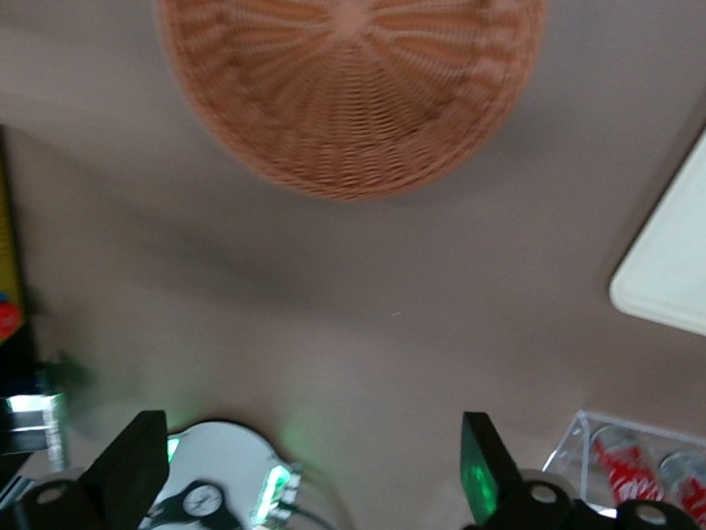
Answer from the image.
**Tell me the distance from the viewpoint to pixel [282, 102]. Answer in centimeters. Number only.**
45.3

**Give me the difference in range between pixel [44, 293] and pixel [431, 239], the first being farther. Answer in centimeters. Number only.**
9.9

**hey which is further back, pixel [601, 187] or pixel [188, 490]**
pixel [188, 490]

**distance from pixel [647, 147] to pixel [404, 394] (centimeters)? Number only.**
38.6

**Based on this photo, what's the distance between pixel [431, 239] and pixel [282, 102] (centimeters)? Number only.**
20.2

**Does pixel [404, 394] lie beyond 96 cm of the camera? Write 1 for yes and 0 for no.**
0

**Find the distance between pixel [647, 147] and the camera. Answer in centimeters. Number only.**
44.6

